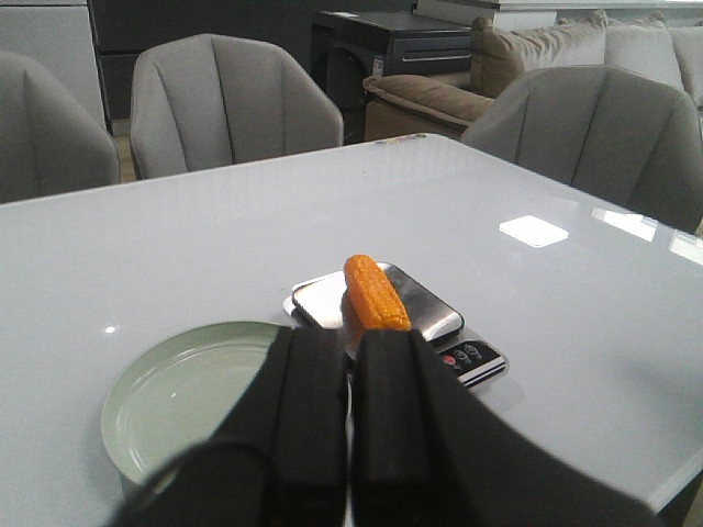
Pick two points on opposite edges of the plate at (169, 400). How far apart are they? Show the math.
Physical span ≈ 18.2 cm
Edge pixels: (104, 444), (276, 325)
Span in the image = √((276 − 104)² + (444 − 325)²) = 209 px
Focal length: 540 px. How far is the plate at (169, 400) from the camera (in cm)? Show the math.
Depth = focal length × physical span ÷ span in the image = 540 × 18.2 ÷ 209 = 47.0 cm
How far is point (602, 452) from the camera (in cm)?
45.6
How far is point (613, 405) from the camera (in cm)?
50.6
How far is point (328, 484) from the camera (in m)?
0.071
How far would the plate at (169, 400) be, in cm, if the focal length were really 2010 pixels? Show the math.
Depth = focal length × physical span ÷ span in the image = 2010 × 18.2 ÷ 209 = 175.0 cm
